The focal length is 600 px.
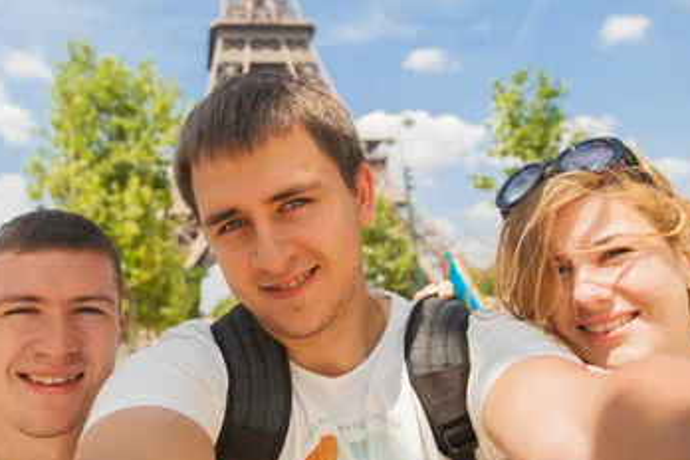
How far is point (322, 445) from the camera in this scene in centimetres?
169

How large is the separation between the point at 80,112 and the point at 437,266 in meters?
19.4

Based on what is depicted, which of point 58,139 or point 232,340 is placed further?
point 58,139

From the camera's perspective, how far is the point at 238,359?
174 centimetres

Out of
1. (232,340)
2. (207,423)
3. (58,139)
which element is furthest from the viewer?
(58,139)

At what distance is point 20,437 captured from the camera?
2.10 meters

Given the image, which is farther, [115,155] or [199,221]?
[115,155]

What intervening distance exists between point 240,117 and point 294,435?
3.16ft

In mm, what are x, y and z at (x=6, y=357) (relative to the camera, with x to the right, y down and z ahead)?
(-1206, 453, 2049)

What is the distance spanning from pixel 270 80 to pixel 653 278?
1471 mm

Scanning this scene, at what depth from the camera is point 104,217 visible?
12.4 m

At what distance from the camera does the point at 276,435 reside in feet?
5.32

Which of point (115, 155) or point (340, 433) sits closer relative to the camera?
point (340, 433)

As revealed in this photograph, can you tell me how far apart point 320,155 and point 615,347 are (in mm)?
1187

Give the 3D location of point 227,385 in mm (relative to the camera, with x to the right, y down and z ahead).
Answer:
(-339, 440, 1691)

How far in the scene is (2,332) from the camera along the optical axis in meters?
2.08

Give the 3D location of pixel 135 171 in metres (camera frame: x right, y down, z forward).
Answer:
(-4.90, -1.38, 13.48)

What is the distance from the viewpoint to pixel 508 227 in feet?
7.79

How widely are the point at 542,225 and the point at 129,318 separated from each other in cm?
1239

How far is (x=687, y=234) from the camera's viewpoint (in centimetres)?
232

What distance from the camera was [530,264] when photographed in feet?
7.22

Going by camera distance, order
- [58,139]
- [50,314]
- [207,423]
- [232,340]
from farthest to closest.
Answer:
1. [58,139]
2. [50,314]
3. [232,340]
4. [207,423]

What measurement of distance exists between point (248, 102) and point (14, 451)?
1.51 meters
